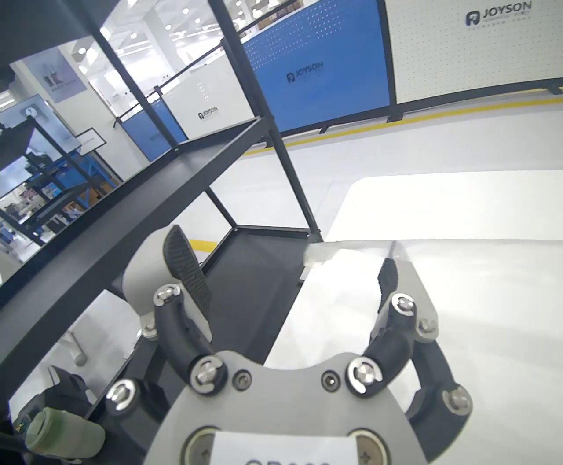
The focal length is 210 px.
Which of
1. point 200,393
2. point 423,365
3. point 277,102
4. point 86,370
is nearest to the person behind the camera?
point 200,393

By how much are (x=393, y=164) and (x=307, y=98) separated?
4.006ft

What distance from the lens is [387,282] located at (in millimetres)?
105

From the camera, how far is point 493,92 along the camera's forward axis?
1.484 m

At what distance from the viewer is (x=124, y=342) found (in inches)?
47.83

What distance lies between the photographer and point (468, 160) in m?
1.198

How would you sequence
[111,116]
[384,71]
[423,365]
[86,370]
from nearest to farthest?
[423,365] → [86,370] → [384,71] → [111,116]

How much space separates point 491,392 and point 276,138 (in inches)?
18.95

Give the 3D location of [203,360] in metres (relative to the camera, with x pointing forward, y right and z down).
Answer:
(0.060, -0.024, 0.037)

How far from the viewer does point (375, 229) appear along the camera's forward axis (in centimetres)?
29.7

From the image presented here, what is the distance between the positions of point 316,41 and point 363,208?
210.9 cm

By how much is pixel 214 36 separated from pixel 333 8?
90.11 inches

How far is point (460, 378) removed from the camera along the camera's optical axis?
0.508 ft

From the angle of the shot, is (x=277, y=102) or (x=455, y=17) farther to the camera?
(x=277, y=102)

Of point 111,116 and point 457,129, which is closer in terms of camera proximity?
point 457,129

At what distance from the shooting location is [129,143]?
2.776m

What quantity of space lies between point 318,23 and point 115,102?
2.932m

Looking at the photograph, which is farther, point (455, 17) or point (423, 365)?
point (455, 17)

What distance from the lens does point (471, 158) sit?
119.4cm

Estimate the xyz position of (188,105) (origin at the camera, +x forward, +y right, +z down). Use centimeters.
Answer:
(255.9, -123.1, -159.3)

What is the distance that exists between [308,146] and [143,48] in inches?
132.93

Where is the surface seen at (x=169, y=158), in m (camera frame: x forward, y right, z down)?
(0.545, -0.311, -0.195)

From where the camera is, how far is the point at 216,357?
0.201 feet
